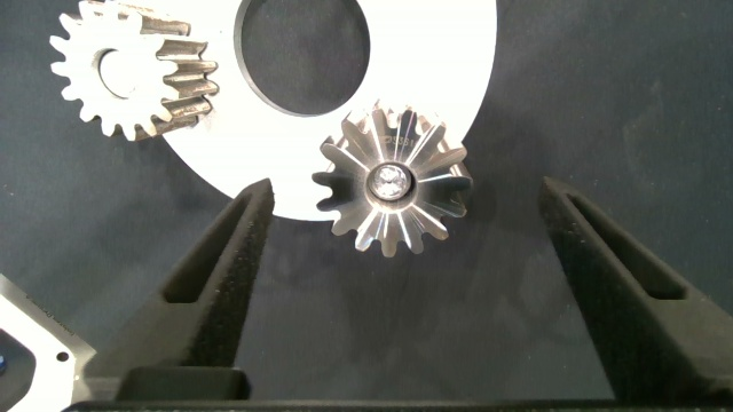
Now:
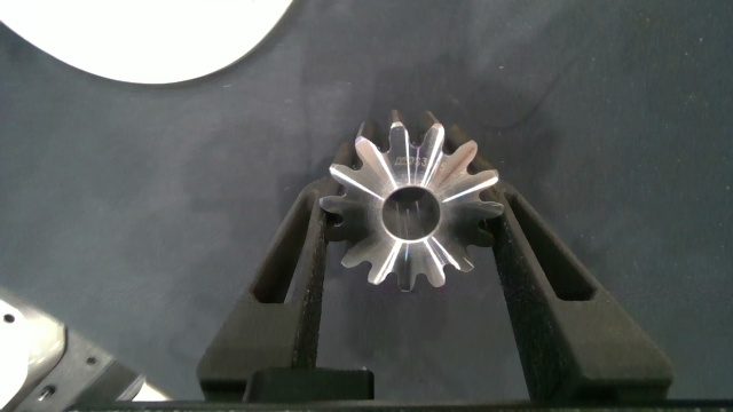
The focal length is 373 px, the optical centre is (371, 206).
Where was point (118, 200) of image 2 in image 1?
hidden
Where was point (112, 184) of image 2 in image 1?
hidden
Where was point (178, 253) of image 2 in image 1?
[263, 339]
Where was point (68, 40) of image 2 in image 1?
[222, 173]
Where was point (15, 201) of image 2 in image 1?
[125, 279]
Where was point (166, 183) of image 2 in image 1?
[269, 284]
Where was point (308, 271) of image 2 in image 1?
on the gripper
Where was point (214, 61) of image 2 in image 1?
hidden
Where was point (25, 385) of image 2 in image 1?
out of view
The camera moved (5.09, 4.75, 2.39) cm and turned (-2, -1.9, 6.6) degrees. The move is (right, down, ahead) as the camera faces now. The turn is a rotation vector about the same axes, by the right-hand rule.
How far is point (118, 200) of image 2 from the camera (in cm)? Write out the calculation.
Match in image 1: hidden, so can't triangulate
Depth ≈ 17.0 cm
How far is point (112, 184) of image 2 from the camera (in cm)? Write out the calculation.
Match in image 1: hidden, so can't triangulate
Depth ≈ 16.7 cm
